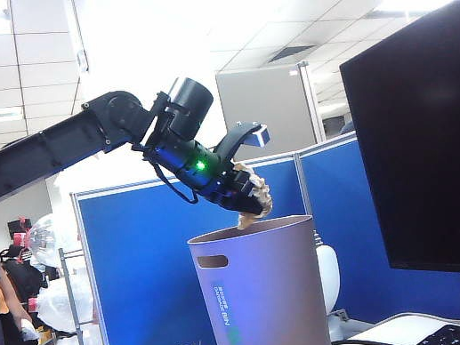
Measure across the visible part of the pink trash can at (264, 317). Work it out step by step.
True span ≈ 16.6 cm
Edge pixels: (213, 329), (324, 305)
Span in the image = sqrt((324 - 213)^2 + (329 - 305)^2) = 114 px
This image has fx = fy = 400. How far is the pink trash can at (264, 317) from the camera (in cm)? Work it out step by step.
Depth = focal length * true span / span in the image = 400 * 16.6 / 114 = 58.2 cm
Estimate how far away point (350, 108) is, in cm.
69.2
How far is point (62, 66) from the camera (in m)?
3.745
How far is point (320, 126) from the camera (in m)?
2.428
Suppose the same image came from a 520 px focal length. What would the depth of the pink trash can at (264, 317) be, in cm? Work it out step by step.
Depth = focal length * true span / span in the image = 520 * 16.6 / 114 = 75.7 cm
